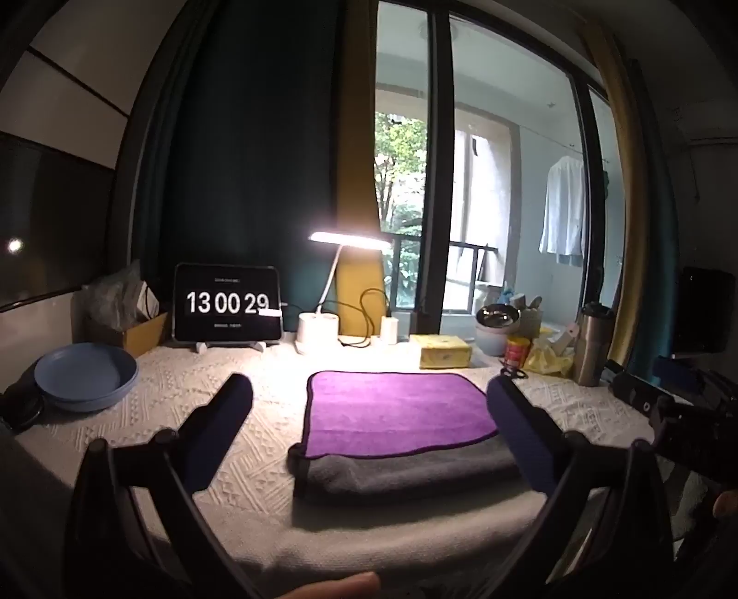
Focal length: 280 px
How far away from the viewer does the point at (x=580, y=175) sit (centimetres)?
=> Approximately 146.3 centimetres.
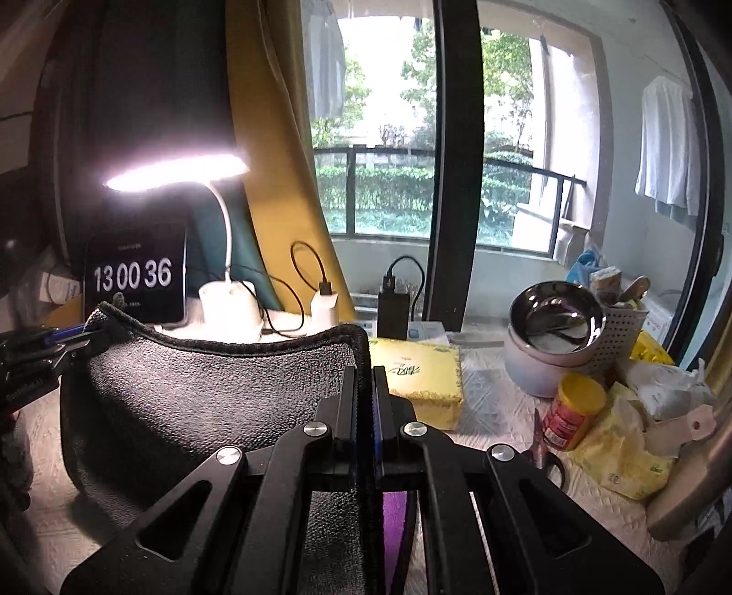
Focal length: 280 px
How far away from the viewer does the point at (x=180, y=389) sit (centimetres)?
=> Approximately 14.4 centimetres.
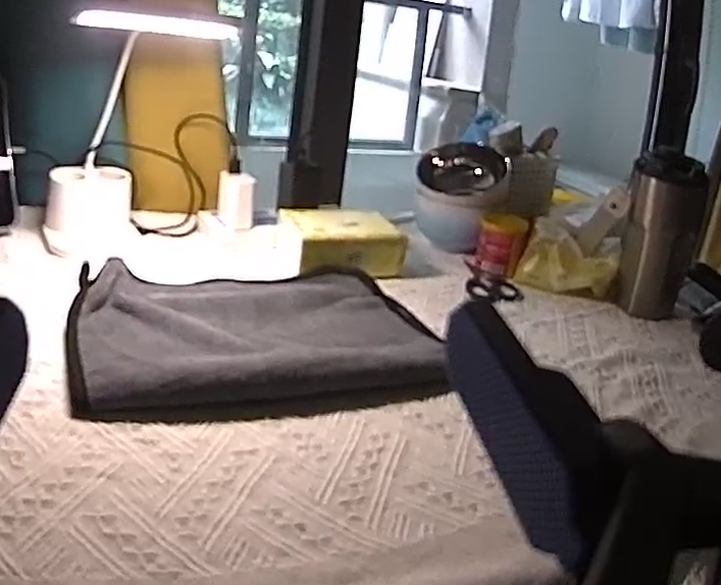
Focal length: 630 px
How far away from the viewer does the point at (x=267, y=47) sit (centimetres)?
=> Approximately 238.4 centimetres.
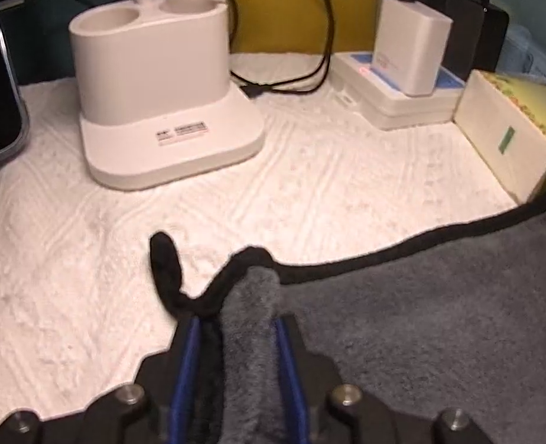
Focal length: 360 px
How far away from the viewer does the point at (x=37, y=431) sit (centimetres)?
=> Approximately 5.6 centimetres.
